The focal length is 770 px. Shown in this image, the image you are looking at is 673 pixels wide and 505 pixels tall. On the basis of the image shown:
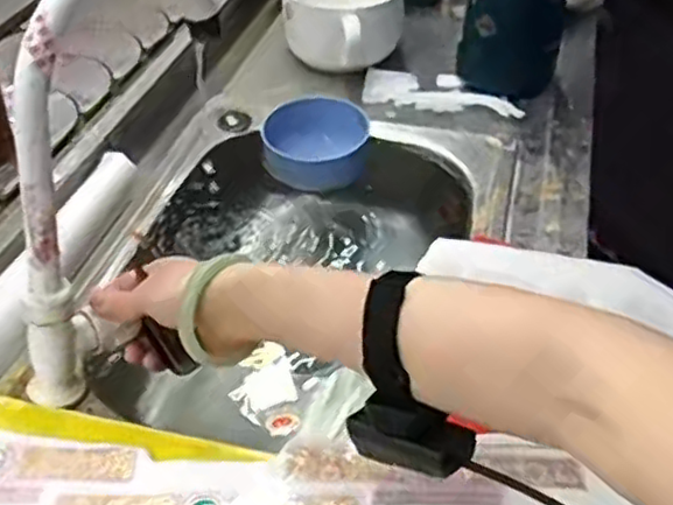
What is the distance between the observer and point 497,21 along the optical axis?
0.87 metres

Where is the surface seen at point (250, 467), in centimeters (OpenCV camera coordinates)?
(-5.6, 14.0, 49.7)

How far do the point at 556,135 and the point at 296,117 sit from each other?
0.917ft

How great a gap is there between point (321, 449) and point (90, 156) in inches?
15.01

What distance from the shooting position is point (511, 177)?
77.3 cm

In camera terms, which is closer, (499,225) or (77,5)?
(77,5)

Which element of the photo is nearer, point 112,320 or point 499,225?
point 112,320

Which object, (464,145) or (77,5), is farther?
(464,145)

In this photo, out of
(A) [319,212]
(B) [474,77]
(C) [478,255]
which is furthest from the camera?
(B) [474,77]

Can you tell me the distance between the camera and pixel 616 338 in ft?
1.16

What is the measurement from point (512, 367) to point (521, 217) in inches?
14.97

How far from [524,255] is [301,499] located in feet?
0.98

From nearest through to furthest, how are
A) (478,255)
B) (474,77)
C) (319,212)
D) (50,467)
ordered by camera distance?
(50,467), (478,255), (319,212), (474,77)

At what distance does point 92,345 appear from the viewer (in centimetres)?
54.6

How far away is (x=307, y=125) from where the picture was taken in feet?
2.72

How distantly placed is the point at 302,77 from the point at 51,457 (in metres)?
0.59

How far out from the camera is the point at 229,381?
2.296 feet

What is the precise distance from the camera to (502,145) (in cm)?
81.4

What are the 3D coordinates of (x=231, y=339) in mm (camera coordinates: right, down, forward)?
(-69, 57, 500)

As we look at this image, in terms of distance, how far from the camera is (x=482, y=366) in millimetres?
377

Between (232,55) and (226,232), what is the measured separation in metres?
0.44

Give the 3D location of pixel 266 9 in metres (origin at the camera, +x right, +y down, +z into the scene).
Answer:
(-0.099, -0.340, 1.084)

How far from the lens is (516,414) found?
371 mm
